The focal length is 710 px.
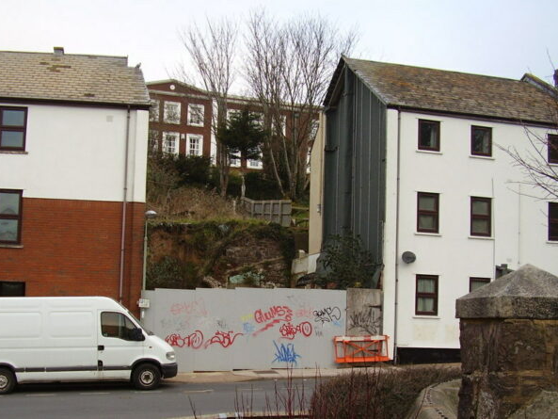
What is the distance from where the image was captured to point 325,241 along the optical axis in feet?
100

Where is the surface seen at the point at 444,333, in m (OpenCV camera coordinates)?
(5.42, 4.07, 23.56)

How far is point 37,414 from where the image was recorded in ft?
43.0

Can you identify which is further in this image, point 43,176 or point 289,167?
point 289,167

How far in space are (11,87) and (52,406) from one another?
1137cm

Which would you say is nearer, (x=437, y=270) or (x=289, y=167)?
(x=437, y=270)

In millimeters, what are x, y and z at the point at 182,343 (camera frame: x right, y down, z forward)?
(-2885, 3978, 21070)

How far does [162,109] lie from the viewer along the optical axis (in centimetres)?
4790

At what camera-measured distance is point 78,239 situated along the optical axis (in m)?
21.0

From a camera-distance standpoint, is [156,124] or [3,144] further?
[156,124]

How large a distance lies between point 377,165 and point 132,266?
9270 mm

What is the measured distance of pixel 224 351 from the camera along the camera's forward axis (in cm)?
2140

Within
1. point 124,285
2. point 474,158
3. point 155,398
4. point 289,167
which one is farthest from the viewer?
point 289,167

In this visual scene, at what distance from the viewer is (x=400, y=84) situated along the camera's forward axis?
2591cm

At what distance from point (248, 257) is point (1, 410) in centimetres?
1722

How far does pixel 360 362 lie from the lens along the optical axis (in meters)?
22.5

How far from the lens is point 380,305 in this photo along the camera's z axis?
75.4ft

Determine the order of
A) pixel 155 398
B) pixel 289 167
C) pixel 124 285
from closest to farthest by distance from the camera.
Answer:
1. pixel 155 398
2. pixel 124 285
3. pixel 289 167

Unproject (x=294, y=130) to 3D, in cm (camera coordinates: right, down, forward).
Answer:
(92, -483, 4358)

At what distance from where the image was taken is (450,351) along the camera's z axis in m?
23.6

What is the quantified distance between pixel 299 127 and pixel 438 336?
886 inches

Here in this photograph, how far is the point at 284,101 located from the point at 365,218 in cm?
2009

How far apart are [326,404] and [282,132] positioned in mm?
39310
